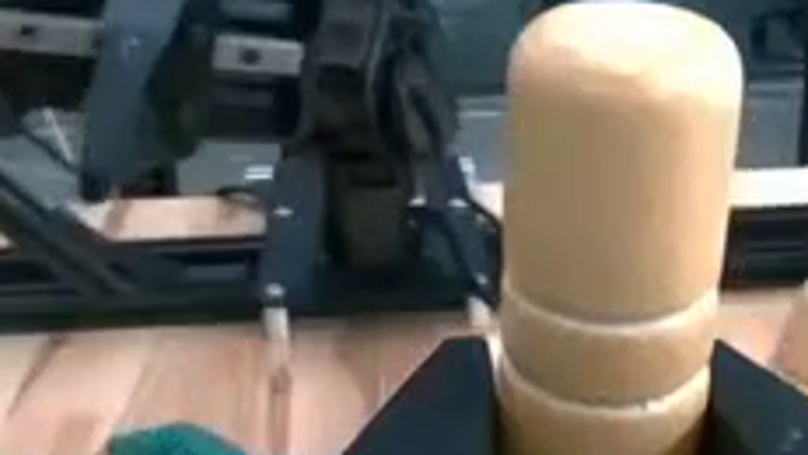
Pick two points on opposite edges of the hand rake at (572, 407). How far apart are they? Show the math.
True size ≈ 1.6 cm
Edges: (497, 403), (699, 416)
Size in pixels = √((699 − 497)² + (416 − 403)²) = 202 px
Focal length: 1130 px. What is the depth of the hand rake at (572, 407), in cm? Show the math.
Depth = focal length × true size / size in pixels = 1130 × 1.6 / 202 = 9.0 cm
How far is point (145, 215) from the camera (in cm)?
72.4
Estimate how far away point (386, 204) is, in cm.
60.5
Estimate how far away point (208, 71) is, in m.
0.319
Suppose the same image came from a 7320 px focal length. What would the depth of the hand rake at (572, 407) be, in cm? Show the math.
Depth = focal length × true size / size in pixels = 7320 × 1.6 / 202 = 58.0 cm
